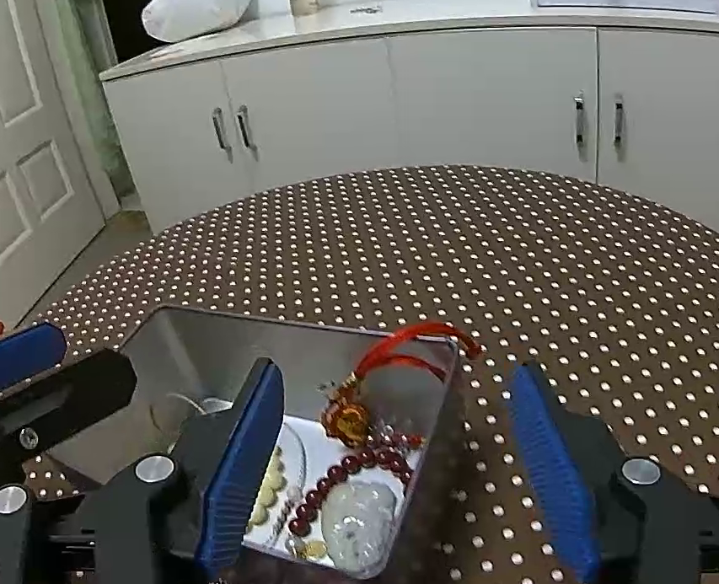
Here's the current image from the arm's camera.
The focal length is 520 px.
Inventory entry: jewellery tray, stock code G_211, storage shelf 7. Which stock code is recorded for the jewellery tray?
The recorded stock code is G_211.
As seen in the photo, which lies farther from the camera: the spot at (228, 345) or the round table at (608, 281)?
the round table
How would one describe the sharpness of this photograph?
Slightly soft and grainy
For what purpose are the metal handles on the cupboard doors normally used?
Pulling the doors open
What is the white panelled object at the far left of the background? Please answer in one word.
Door
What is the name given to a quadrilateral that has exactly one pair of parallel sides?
Such a quadrilateral is called a trapezoid, or a trapezium in British usage.
